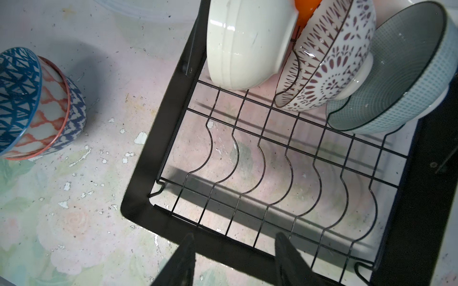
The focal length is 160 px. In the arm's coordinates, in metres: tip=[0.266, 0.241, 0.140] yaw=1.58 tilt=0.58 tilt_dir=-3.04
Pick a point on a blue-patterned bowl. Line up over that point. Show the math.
Blue-patterned bowl: at (414, 51)
Spot straight below the gripper: (237, 200)
Error right in the picture ≈ 0.161 m
Error up in the picture ≈ 0.141 m
Picture right, in the arm's axes = (cos(yaw), sin(yaw)) = (cos(1.58), sin(1.58)) = (-0.009, 1.000)
Picture up, in the arm's axes = (-sin(yaw), cos(yaw)) = (-1.000, -0.009)
Move = error right · picture right + error up · picture up = 0.161 · (-0.009, 1.000) + 0.141 · (-1.000, -0.009) = (-0.142, 0.160) m
Goal = tip + move = (0.266, 0.241) + (-0.142, 0.160) = (0.124, 0.401) m
Distance to move = √((-0.142)² + 0.160²) = 0.214 m
Already lined up (within 0.02 m)? 0.214 ≥ 0.02, so no
